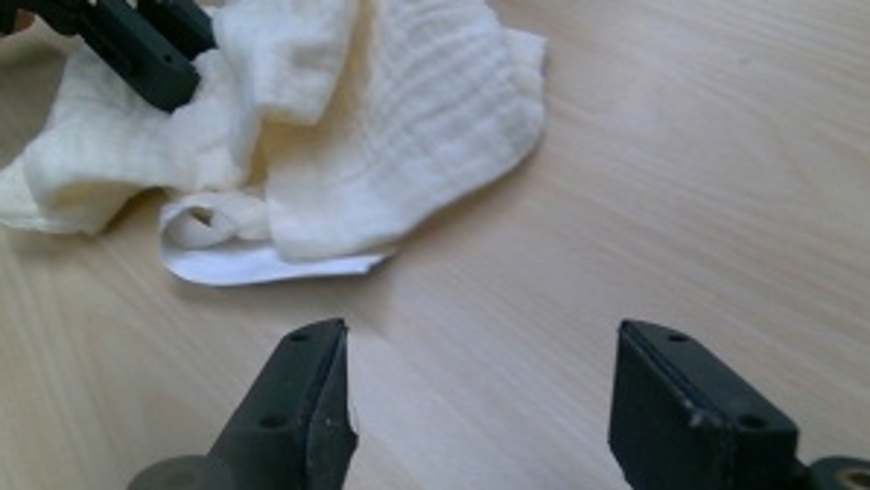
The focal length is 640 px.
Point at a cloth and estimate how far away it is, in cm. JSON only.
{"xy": [363, 112], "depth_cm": 20.7}
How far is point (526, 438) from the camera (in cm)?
14.1
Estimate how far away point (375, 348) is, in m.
0.163
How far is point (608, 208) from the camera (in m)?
0.177
